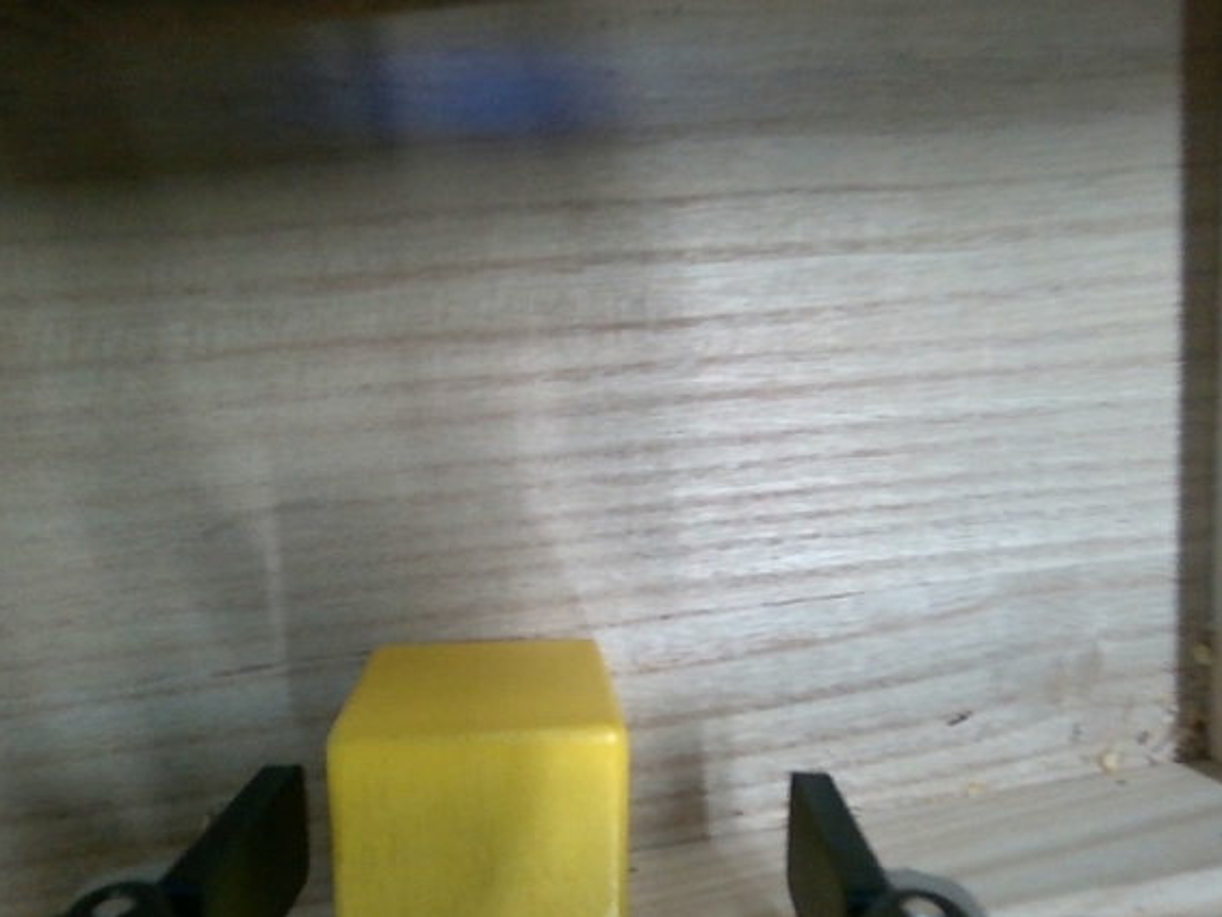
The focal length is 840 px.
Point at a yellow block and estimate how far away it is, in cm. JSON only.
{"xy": [477, 755], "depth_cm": 13.0}
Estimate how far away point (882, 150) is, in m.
0.181
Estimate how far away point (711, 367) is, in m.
0.182
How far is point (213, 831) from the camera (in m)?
0.125
